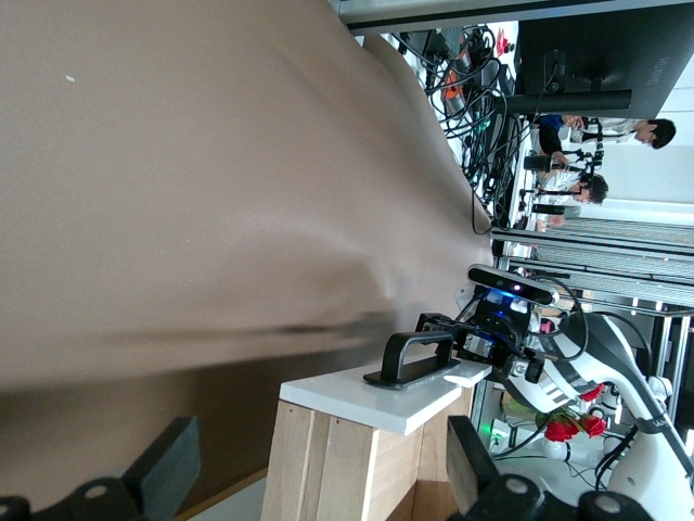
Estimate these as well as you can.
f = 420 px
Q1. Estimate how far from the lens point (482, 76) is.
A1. 0.837 m

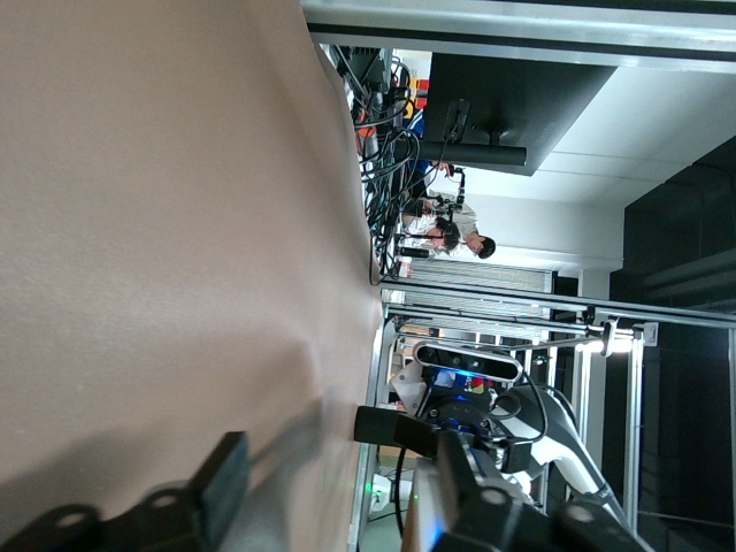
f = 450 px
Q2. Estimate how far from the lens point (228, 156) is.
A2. 0.239 m

